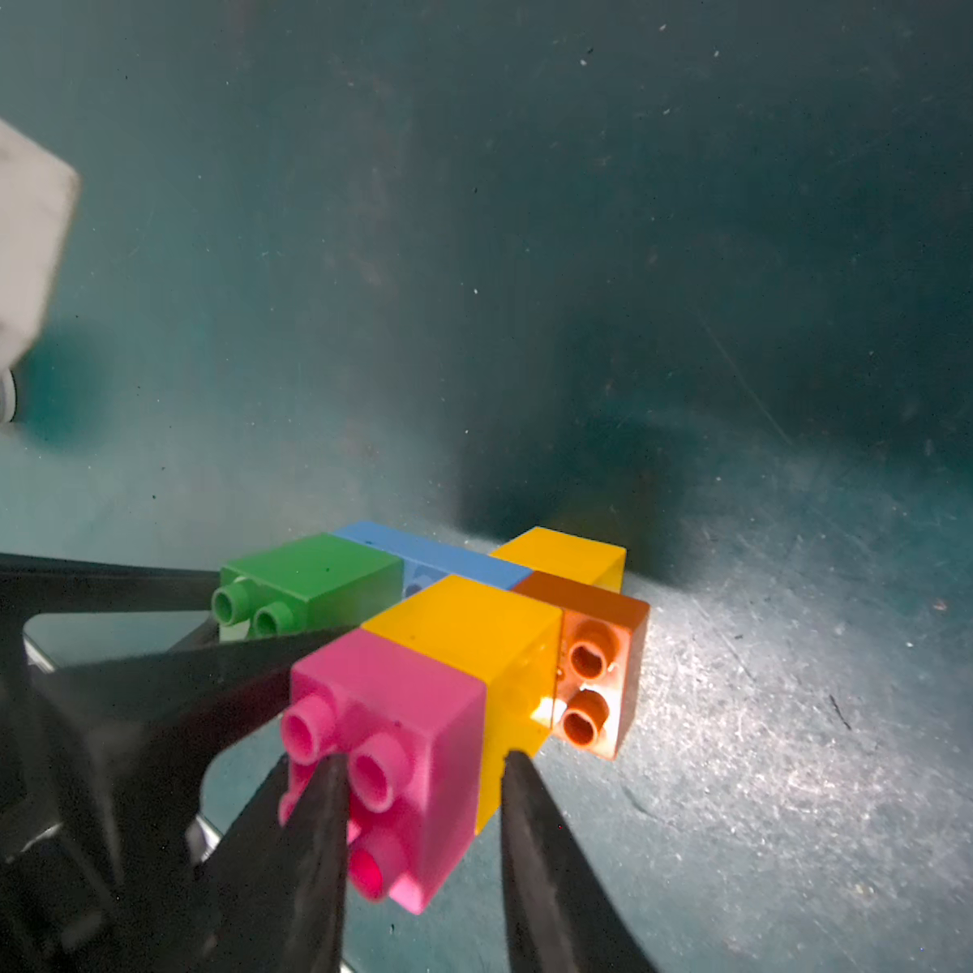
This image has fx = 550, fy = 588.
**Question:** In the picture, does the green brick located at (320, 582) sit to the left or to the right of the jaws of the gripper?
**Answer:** left

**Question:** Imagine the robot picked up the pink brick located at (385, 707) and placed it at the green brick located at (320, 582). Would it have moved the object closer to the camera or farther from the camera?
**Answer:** farther

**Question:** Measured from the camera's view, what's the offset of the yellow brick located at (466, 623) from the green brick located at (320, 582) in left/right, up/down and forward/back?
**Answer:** 3.5 cm right, 0.4 cm down, 2.5 cm back

